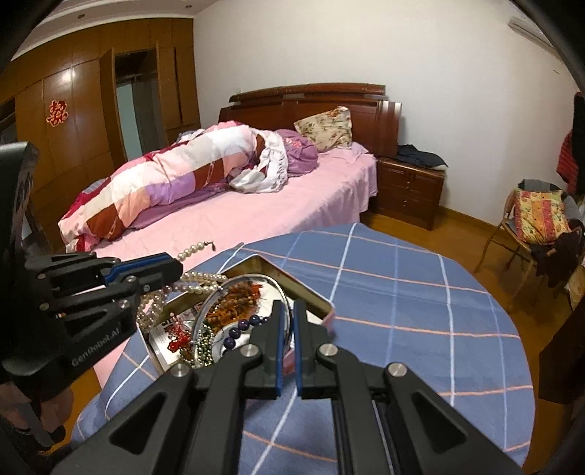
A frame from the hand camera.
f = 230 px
Measured from the camera, is the spot at (430, 374) farther than the spot at (445, 166)? -> no
Verify: the spot at (314, 108) has smaller depth from the camera than the spot at (345, 265). -> no
Camera distance of the spot at (135, 174)? (in millimeters) Roughly is fine. Spell it out. -> seven hundred ninety-seven millimetres
So how far away from us is the spot at (202, 222) in this picture? (in millimeters) Roughly is fine. Spell it out. -> eight hundred twenty-one millimetres
